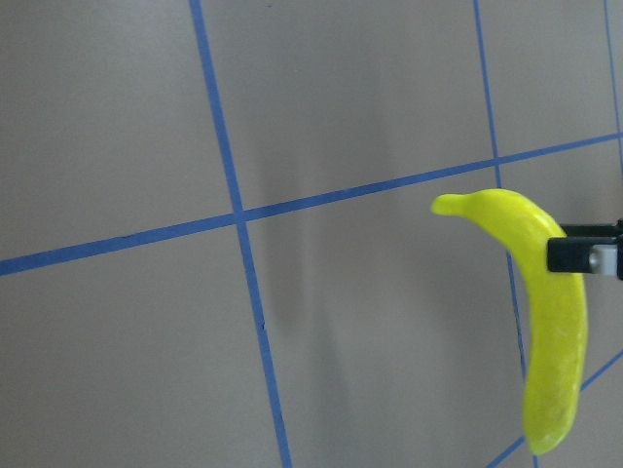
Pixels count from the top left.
the surface at column 446, row 229 z distance from camera: 551 mm
deeper of the surface at column 411, row 16 and the surface at column 619, row 91: the surface at column 619, row 91
the surface at column 306, row 32 observed depth: 438 mm
camera depth of the surface at column 248, row 256: 403 mm
